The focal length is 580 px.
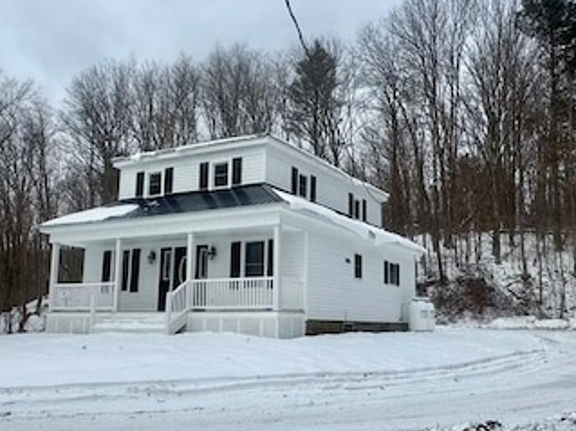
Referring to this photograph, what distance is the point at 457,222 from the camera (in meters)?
30.5

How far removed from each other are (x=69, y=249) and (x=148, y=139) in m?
8.22

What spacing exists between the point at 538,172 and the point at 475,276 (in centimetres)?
636

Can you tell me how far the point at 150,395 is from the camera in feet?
28.0

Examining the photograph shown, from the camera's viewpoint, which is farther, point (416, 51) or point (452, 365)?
point (416, 51)

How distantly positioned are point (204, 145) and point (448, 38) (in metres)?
17.6

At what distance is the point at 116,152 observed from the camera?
111 ft

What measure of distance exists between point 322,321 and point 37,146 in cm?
2139

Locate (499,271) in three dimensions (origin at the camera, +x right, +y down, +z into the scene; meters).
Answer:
(10.84, 2.88, 28.96)

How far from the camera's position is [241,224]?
15.2 m

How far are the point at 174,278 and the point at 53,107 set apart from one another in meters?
19.0

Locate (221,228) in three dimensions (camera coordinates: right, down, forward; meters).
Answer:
(-1.75, 0.36, 15.58)

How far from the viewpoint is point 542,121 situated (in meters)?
28.8

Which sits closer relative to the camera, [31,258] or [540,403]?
[540,403]

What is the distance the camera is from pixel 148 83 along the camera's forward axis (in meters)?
34.8

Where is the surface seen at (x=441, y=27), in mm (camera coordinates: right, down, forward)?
(8293, -10049, 31017)

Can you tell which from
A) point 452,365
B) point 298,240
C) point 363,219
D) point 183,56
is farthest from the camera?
point 183,56

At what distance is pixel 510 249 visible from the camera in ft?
99.1

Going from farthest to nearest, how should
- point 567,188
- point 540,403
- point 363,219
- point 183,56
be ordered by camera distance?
1. point 183,56
2. point 567,188
3. point 363,219
4. point 540,403

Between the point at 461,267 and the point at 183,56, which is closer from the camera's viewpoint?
the point at 461,267

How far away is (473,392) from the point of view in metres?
8.75

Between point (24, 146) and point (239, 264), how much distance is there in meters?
18.9

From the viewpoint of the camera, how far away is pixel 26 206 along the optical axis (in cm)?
3066
